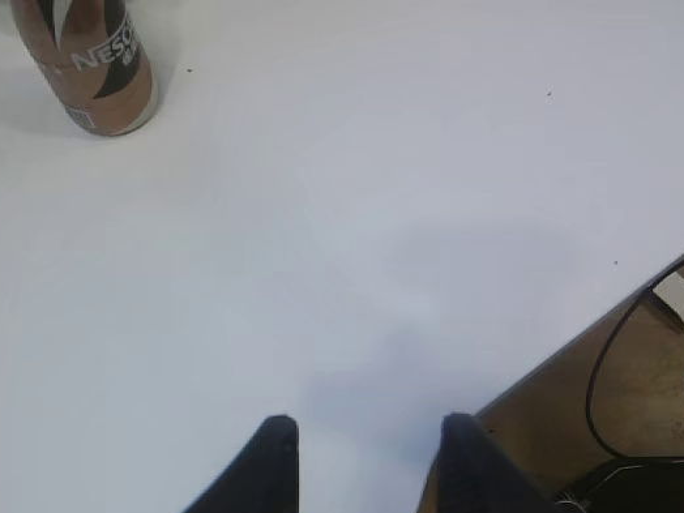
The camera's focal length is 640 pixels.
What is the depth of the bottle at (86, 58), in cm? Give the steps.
Actual span ≈ 5.5 cm
Endpoints: (44, 76), (137, 38)
Apparent span = √((137 - 44)² + (76 - 38)²) = 100 px
Distance = focal length × actual span / apparent span = 640 × 5.5 / 100 = 35.2 cm
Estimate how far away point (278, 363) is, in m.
0.333
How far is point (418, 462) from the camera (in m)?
0.309
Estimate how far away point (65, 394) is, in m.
0.329
